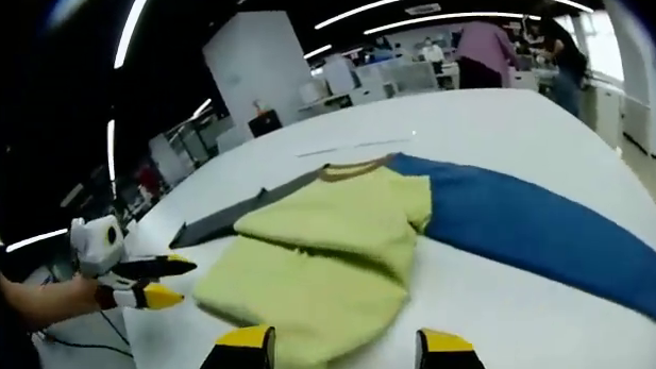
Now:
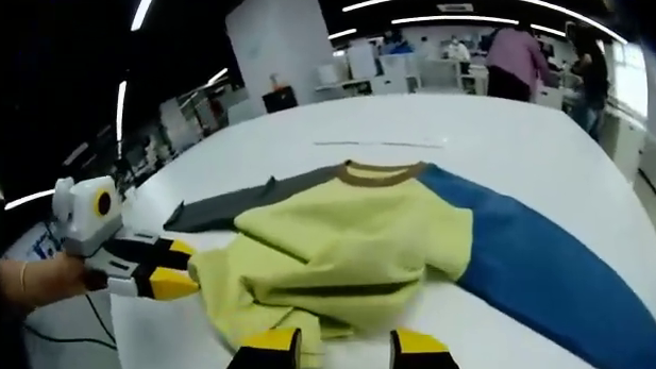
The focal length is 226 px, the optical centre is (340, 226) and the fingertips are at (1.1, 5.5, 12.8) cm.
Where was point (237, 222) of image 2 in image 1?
[236, 227]
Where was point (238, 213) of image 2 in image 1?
[236, 219]
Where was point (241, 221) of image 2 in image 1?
[240, 225]
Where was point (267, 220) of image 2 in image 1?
[261, 221]
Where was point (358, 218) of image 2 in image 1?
[340, 205]
